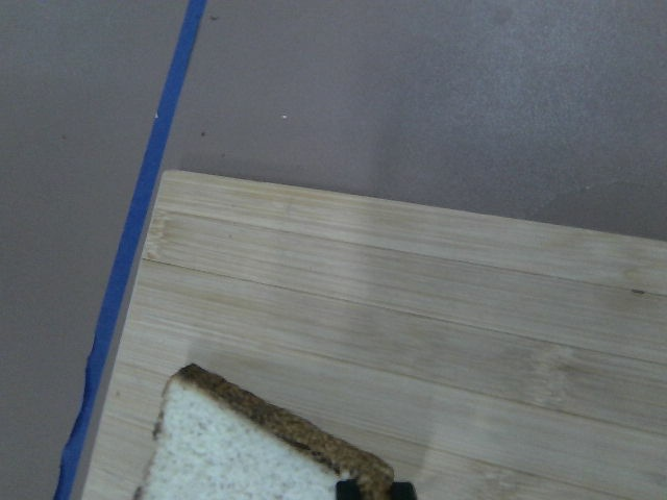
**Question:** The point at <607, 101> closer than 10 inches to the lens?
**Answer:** yes

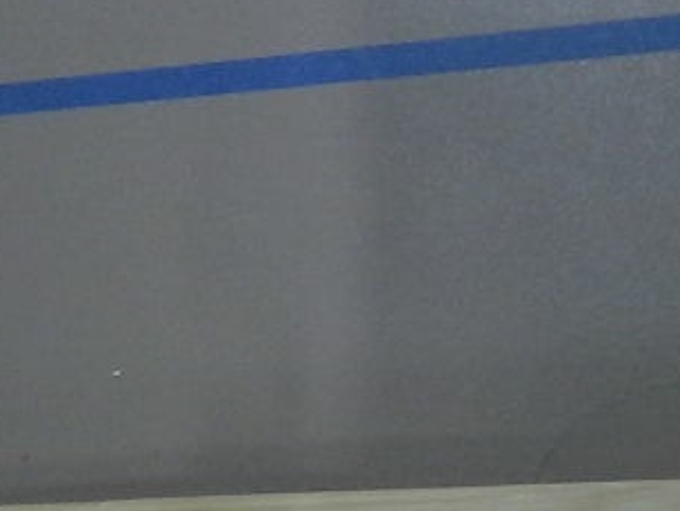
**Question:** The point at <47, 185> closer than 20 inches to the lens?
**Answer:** yes

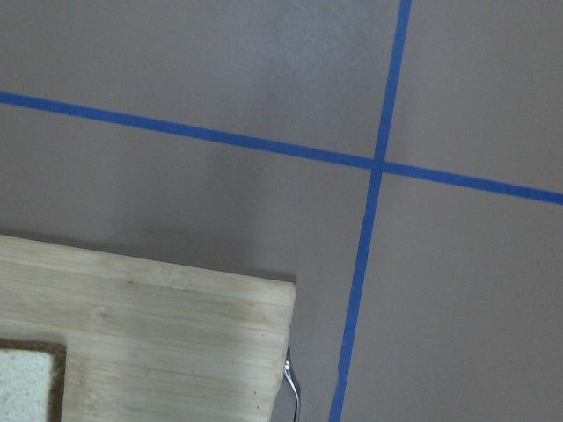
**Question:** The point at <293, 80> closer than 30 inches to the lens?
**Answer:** yes

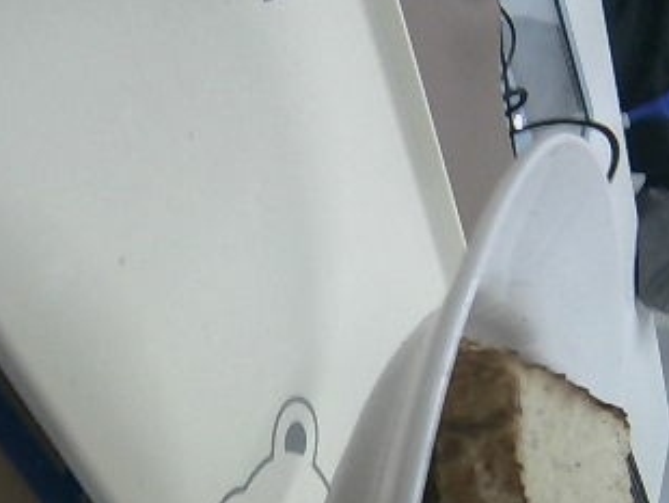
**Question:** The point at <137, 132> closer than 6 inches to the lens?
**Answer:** no

